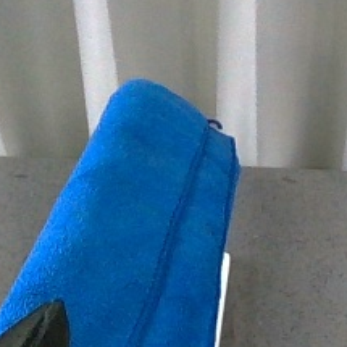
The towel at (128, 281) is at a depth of 33.1 centimeters.
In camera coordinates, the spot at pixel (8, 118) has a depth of 73.0 centimeters.
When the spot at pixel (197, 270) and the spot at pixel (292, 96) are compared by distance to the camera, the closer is the spot at pixel (197, 270).
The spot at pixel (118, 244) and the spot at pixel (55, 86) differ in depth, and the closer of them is the spot at pixel (118, 244).
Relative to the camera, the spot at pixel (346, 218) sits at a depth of 61.8 centimeters.
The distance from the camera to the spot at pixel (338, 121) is 69.3 centimeters.
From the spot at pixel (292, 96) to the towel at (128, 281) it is 39.3 centimeters.
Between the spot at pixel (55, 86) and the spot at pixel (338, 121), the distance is 31.2 centimeters.
